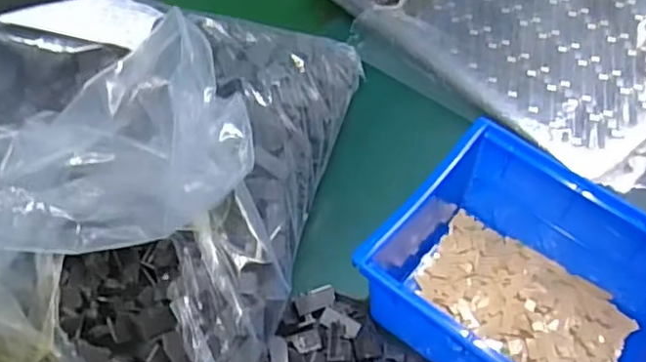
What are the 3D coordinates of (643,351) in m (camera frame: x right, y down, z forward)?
(0.159, 0.085, 0.290)

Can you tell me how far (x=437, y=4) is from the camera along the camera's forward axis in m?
0.437

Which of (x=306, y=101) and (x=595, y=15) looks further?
(x=595, y=15)

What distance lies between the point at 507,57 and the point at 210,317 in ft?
0.861

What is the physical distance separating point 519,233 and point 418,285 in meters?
0.066

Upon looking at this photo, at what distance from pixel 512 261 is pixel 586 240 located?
0.137 ft

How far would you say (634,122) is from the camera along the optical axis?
37.6 cm

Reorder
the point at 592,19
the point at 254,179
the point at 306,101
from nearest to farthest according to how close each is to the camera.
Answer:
the point at 254,179 < the point at 306,101 < the point at 592,19

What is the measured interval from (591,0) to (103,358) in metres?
0.394

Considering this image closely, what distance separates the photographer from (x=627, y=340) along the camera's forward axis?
30.4 cm

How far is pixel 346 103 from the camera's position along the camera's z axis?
36.9cm

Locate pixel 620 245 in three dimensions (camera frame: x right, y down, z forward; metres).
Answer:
(0.146, 0.032, 0.290)

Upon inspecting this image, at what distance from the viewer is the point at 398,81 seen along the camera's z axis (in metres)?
0.406

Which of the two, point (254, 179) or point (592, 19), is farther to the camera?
point (592, 19)

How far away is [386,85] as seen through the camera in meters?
0.406

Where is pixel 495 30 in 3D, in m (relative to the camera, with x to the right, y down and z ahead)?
(0.119, -0.103, 0.420)

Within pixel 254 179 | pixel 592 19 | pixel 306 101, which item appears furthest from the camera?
pixel 592 19

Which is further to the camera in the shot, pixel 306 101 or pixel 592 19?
pixel 592 19

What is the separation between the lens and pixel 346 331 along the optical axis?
30.7 cm

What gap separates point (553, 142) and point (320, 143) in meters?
0.146

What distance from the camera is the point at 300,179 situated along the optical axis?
31.2cm

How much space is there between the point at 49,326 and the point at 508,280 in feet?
0.729

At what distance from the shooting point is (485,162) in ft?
1.040
